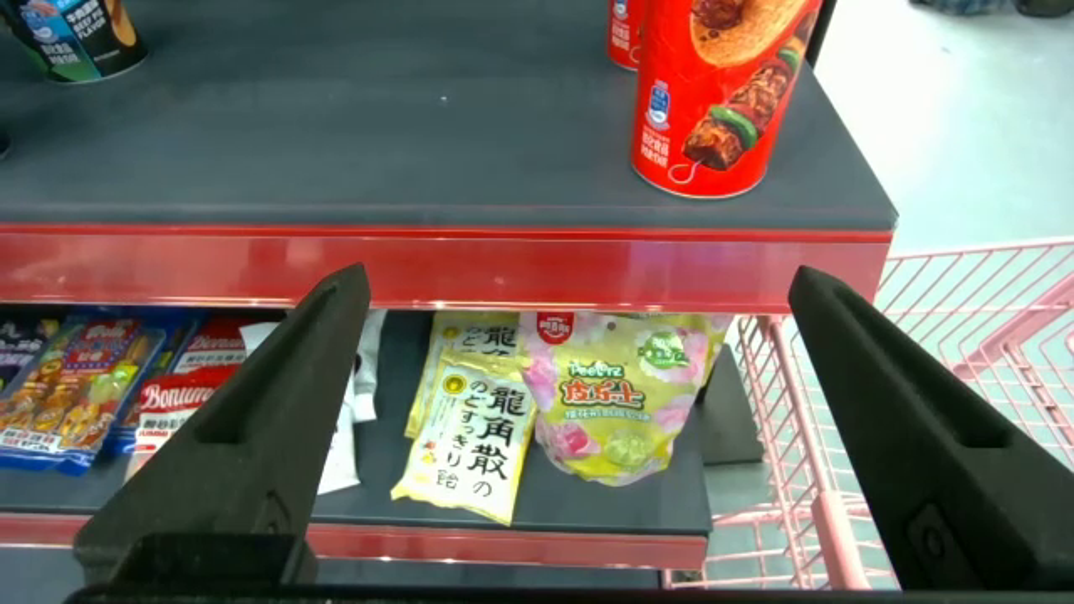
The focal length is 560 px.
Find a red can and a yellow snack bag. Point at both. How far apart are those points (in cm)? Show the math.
Red can: at (725, 44), depth ≈ 20.0 cm
Yellow snack bag: at (613, 374), depth ≈ 50.2 cm
Gap in the image plane ≈ 16.0 cm
Depth gap = 50.2 − 20.0 = 30.2 cm
Distance = √(gap in the image plane² + depth gap²) = √(16.0² + 30.2²) = 34.2 cm
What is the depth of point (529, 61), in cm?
35.8
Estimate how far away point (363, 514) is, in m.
0.587
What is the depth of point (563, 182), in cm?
26.2
